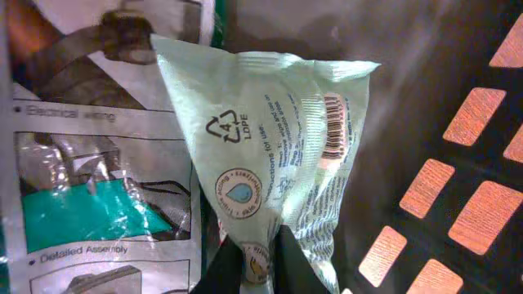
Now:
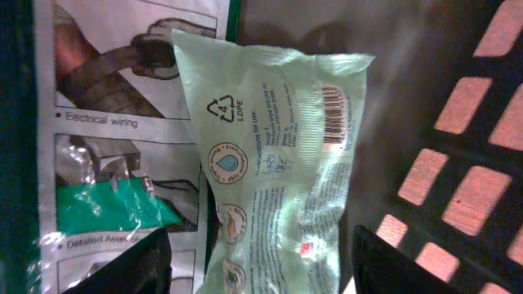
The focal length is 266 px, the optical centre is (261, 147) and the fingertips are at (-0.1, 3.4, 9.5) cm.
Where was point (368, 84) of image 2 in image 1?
[371, 89]
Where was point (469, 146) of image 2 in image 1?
[481, 159]
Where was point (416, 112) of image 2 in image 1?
[423, 121]
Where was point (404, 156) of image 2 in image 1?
[406, 166]
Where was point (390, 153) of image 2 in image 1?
[392, 162]
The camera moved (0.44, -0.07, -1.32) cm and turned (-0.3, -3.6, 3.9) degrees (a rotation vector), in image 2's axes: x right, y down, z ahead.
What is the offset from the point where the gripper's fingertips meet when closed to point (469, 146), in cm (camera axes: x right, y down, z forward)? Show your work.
Same point in image 1: (481, 159)
Lens distortion: small
Without the rotation = (481, 159) rotated by (0.3, 3.6, -3.9) degrees = (511, 142)
Parallax in x = 511 - 469 = 42 px
Pixels from centre = 511 - 261 = 250 px
Depth = (focal length · move right - pixels from centre · move ahead) / parallax = (266 · 0.44 - 250 · (-1.32)) / 42 = (117.04 - (-330)) / 42 = 447.04 / 42 = 10.6 cm
Right of the camera = (x - centre x) · depth / focal length = (469 - 261) · 10.6 / 266 = 8.3 cm
Down from the camera = (y - centre y) · depth / focal length = (146 - 147) · 10.6 / 266 = 0.0 cm
Offset = (right, down, depth) - fingertips = (8.3, 0.0, 10.6) - (-0.1, 3.4, 9.5) = (8.4, -3.4, 1.1) cm
Would closing now pinch that exact spot? no
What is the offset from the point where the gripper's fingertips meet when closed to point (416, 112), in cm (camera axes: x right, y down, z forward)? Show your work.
Same point in image 1: (423, 121)
Lens distortion: small
Without the rotation = (423, 121) rotated by (0.3, 3.6, -3.9) degrees = (445, 106)
Parallax in x = 445 - 416 = 29 px
Pixels from centre = 445 - 261 = 184 px
Depth = (focal length · move right - pixels from centre · move ahead) / parallax = (266 · 0.44 - 184 · (-1.32)) / 29 = (117.04 - (-242.88)) / 29 = 359.92 / 29 = 12.4 cm
Right of the camera = (x - centre x) · depth / focal length = (416 - 261) · 12.4 / 266 = 7.2 cm
Down from the camera = (y - centre y) · depth / focal length = (112 - 147) · 12.4 / 266 = -1.6 cm
Offset = (right, down, depth) - fingertips = (7.2, -1.6, 12.4) - (-0.1, 3.4, 9.5) = (7.3, -5.0, 2.9) cm
Would closing now pinch that exact spot? no
